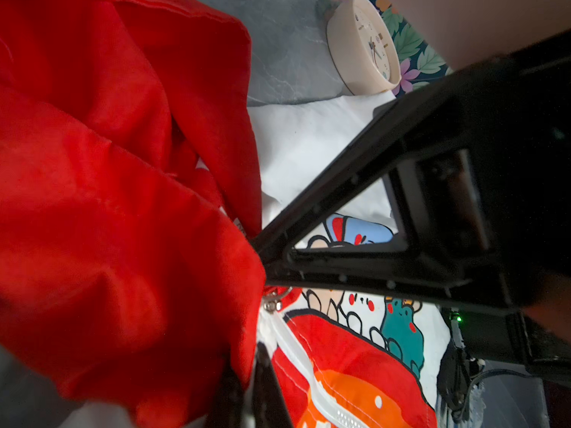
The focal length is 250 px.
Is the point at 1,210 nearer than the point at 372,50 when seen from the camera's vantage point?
Yes

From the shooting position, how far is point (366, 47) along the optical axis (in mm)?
346

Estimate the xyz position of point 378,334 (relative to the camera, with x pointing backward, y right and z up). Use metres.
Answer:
(-0.228, 0.076, -0.096)

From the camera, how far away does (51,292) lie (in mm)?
75

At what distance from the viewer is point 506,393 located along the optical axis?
47.7 cm

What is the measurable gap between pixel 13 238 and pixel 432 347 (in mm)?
345

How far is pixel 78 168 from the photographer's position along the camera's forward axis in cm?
7.8

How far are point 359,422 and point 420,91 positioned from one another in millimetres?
196

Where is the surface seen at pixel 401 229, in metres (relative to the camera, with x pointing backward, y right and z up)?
(-0.094, 0.039, -0.005)

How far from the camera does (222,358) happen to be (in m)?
0.096

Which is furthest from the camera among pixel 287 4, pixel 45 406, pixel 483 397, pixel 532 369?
pixel 483 397

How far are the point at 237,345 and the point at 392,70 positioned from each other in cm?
43.2

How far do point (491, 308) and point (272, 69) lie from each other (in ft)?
0.787

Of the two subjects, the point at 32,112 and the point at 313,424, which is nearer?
the point at 32,112

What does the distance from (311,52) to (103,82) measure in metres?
0.273

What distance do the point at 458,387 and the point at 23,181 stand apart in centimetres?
40.7

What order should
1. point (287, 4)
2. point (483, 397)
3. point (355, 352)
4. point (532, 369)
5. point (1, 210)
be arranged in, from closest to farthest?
point (1, 210)
point (355, 352)
point (532, 369)
point (287, 4)
point (483, 397)

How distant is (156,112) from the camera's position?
0.108 m

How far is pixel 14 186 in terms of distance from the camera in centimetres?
6.6

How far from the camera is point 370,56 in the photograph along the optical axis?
1.159 feet

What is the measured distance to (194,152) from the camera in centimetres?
13.8

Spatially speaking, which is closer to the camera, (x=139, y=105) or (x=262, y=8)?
(x=139, y=105)

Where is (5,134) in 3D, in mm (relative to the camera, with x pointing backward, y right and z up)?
(-65, -83, 22)
